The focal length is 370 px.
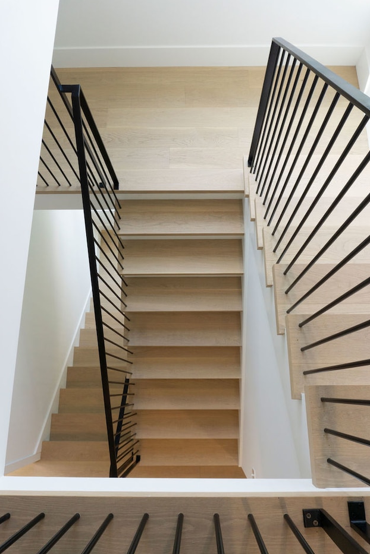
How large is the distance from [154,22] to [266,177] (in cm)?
244

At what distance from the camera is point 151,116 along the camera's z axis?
3653 millimetres

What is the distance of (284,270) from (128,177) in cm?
192

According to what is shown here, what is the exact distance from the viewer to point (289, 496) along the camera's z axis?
969mm

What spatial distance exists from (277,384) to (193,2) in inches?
136

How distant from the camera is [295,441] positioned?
1.49 m

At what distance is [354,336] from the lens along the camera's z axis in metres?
1.48

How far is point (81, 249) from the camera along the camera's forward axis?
4.79 m

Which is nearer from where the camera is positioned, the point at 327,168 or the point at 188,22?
the point at 327,168

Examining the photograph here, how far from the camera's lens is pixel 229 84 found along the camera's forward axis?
383cm

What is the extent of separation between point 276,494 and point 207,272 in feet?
7.09

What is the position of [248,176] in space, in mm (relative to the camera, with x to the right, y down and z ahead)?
(470, -739, 2743)

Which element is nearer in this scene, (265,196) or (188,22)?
(265,196)

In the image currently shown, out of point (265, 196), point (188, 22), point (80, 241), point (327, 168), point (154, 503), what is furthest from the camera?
point (80, 241)

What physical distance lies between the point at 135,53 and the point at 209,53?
0.76 meters

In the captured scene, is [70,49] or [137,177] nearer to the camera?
[137,177]

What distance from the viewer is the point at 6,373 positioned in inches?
47.7

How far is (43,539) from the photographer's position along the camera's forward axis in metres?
0.94

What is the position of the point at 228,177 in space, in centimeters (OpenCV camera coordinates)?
(37, -84, 314)

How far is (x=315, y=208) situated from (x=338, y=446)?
1528 millimetres

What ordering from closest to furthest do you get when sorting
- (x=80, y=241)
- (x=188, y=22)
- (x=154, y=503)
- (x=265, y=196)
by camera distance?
1. (x=154, y=503)
2. (x=265, y=196)
3. (x=188, y=22)
4. (x=80, y=241)

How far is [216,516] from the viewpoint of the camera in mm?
917

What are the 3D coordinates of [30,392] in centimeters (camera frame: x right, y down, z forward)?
(-128, 96, 308)
